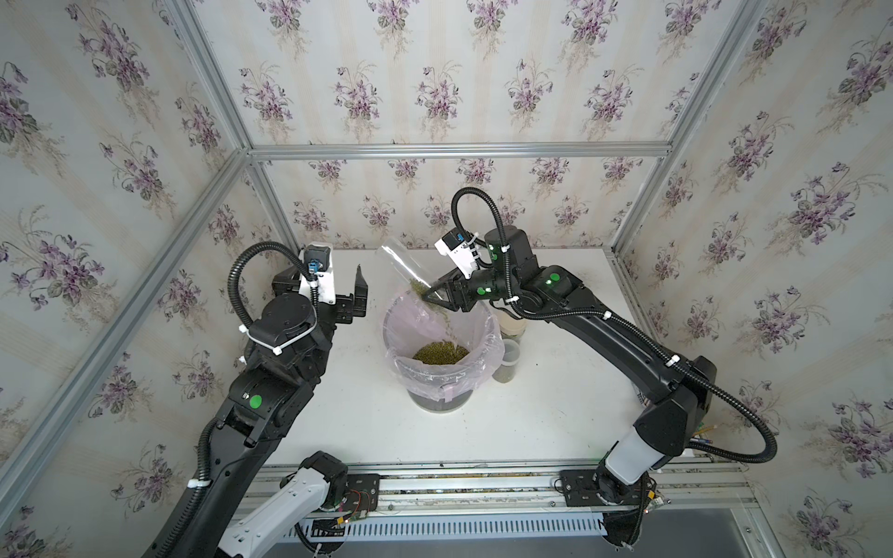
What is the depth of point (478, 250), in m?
0.626
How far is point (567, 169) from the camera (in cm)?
105.9
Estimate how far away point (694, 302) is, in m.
0.931
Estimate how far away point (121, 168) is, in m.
0.606
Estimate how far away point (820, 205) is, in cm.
62.8
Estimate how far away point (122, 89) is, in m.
0.607
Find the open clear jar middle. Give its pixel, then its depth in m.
(511, 348), 0.878 m
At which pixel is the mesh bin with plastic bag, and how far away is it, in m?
(412, 322), 0.828 m
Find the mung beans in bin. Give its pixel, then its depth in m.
(443, 352), 0.930 m
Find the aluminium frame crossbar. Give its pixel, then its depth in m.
(579, 148), 0.971 m
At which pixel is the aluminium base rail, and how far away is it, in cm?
(514, 501), 74.0 cm
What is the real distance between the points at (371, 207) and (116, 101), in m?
0.639
